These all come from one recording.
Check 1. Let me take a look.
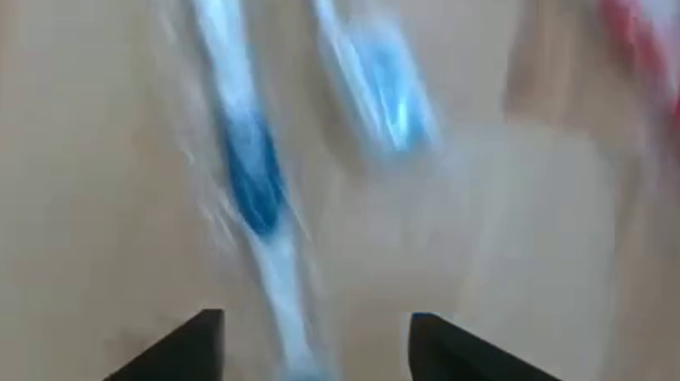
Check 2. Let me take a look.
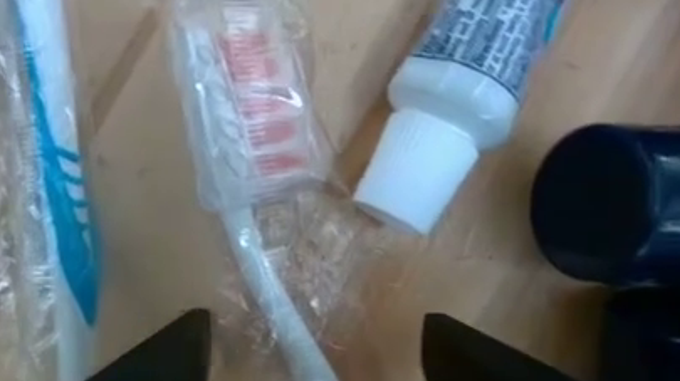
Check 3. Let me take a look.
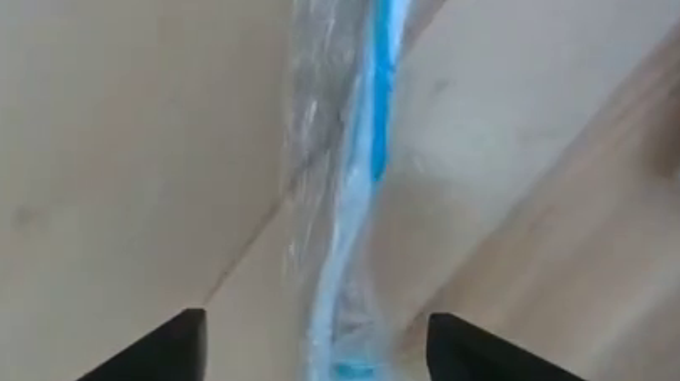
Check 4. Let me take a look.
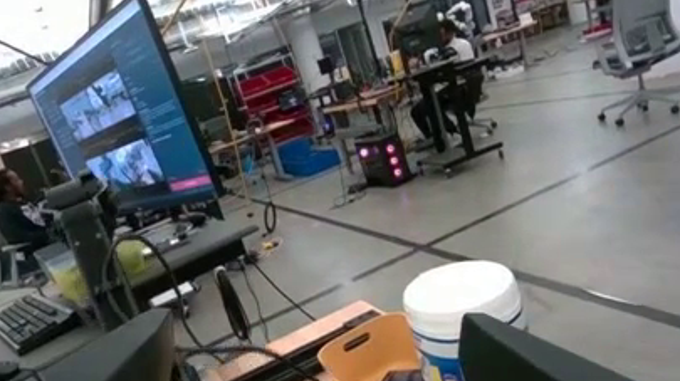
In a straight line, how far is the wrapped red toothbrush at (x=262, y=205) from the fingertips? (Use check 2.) Looks like 28 mm.
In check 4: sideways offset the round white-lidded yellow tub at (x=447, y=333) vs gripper Best guess: 153 mm right.
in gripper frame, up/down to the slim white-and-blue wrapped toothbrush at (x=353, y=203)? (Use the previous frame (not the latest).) Moving 18 mm up aligns it.
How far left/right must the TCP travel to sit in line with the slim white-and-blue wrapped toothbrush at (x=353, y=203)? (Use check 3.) Something like 10 mm right.
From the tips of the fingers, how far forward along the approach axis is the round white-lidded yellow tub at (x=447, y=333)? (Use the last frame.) Approximately 337 mm.
